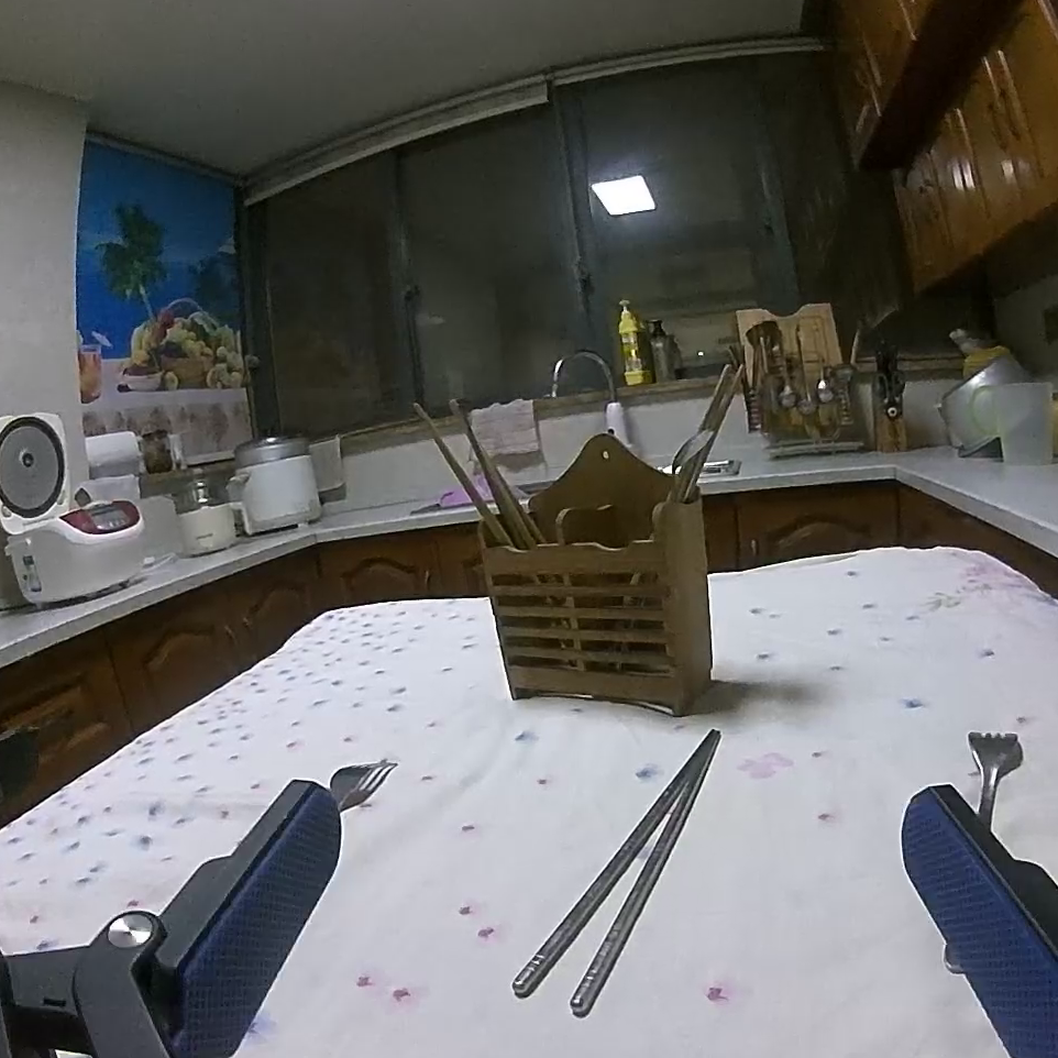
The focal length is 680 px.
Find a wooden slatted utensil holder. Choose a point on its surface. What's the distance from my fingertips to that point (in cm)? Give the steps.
Where the fingertips would meet: pixel (623, 777), depth ~ 12.9 cm
Wooden slatted utensil holder: pixel (605, 613), depth ~ 44.8 cm
Ahead = object depth - fingertip depth = 44.8 - 12.9 = 31.9 cm
Right of the fingertips ~ -0.9 cm
Down from the fingertips ~ -2.2 cm
Total distance = sqrt(ahead**2 + right**2 + down**2) = sqrt(31.9**2 + (-0.9)**2 + (-2.2)**2) = 32.0 cm
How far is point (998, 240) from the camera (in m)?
1.099
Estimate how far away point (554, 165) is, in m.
1.984
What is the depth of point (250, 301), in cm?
222.5
